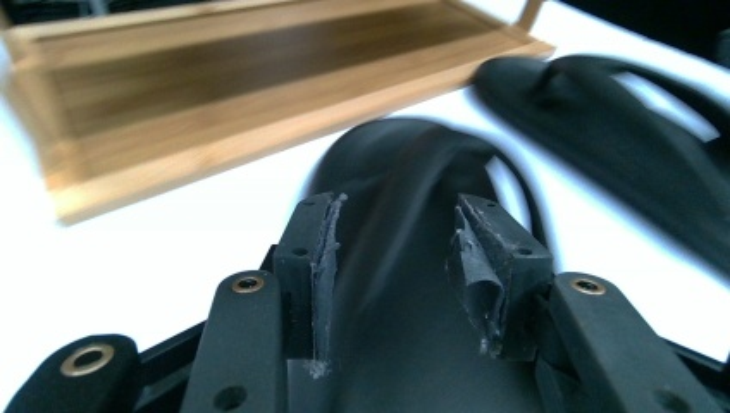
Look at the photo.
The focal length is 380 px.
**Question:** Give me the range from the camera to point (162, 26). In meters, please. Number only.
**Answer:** 0.336

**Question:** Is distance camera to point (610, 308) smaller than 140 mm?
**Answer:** yes

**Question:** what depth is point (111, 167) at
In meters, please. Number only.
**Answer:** 0.219

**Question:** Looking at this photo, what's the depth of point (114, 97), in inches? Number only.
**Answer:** 10.3

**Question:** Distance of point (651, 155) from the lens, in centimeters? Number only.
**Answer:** 24.4

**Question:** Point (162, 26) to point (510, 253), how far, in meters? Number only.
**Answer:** 0.379

